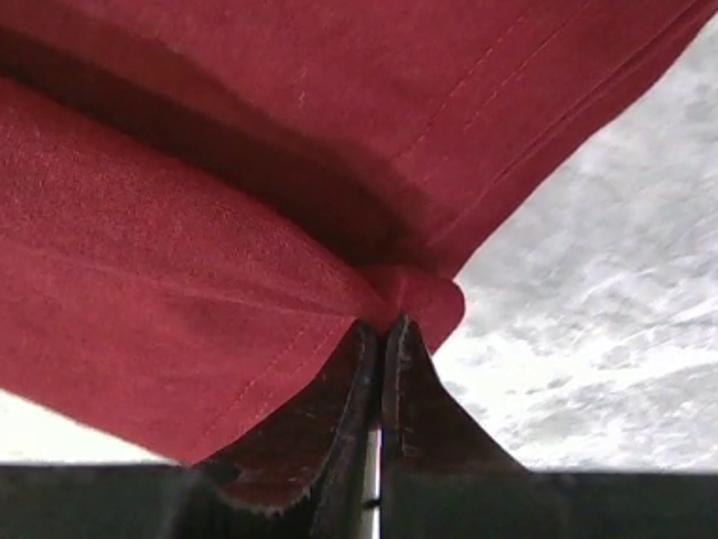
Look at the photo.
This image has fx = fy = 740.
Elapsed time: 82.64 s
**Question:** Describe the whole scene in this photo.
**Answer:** A close view shows a dark gripper pinching a piece of folded fabric with lines of stitching. The fabric is deep red and is seen over a pale grey and white mottled surface. A shadowed fold runs across the upper left of the material.

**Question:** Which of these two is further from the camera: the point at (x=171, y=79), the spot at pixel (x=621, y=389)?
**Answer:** The spot at pixel (x=621, y=389).

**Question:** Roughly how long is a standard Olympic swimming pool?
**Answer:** A standard Olympic swimming pool is 50 metres long.

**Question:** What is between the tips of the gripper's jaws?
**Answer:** A pinched edge of the red fabric is between the tips of the jaws.

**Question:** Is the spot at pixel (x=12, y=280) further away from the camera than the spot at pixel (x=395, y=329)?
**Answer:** Yes.

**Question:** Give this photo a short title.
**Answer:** Gripper pinching red fabric

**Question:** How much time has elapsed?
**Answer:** The elapsed time is 82.64 s.

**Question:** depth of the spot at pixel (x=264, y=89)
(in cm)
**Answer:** 14.5 centimeters.

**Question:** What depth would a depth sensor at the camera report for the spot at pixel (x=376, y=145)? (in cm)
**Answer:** 15.2 centimeters.

